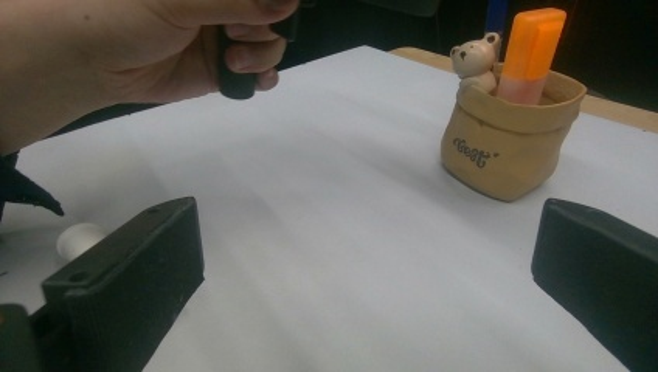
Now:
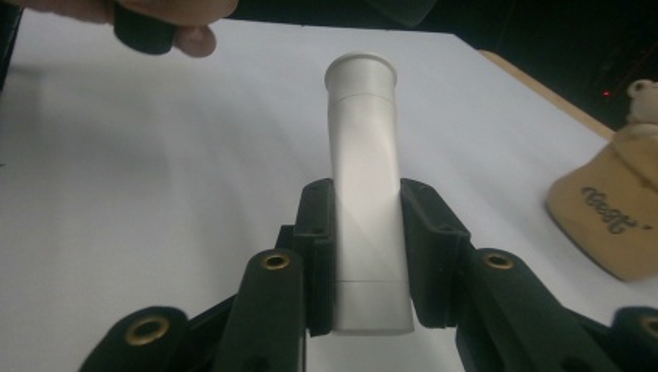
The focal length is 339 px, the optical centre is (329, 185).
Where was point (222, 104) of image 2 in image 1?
[165, 173]
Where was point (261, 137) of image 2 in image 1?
[199, 188]
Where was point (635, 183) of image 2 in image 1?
[476, 124]
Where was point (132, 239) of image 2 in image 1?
hidden
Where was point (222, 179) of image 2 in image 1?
hidden
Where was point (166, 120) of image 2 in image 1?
[123, 200]
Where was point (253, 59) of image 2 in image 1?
[188, 129]
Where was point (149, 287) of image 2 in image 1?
hidden
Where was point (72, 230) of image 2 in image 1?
hidden
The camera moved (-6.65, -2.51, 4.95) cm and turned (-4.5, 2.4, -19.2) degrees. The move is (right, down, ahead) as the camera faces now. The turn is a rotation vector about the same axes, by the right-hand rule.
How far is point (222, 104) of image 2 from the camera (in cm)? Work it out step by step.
Match in image 1: (165, 173)
Lens distortion: small
Corrected for the turn = (165, 173) rotated by (4.5, -2.4, 19.2) degrees = (163, 89)
Shift in x = 163 - 222 = -59 px
Pixels from centre = 163 - 329 = -166 px
Depth = (focal length * move right - pixels from centre * move ahead) / shift = (339 * (-6.65) - (-166) * 4.95) / (-59) = (-2254.35 - (-821.7)) / (-59) = -1432.65 / (-59) = 24.3 cm
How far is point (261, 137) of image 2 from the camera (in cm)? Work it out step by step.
Match in image 1: (199, 188)
Lens distortion: small
Corrected for the turn = (199, 188) rotated by (4.5, -2.4, 19.2) degrees = (193, 115)
Shift in x = 193 - 261 = -68 px
Pixels from centre = 193 - 329 = -136 px
Depth = (focal length * move right - pixels from centre * move ahead) / shift = (339 * (-6.65) - (-136) * 4.95) / (-68) = (-2254.35 - (-673.2)) / (-68) = -1581.15 / (-68) = 23.3 cm
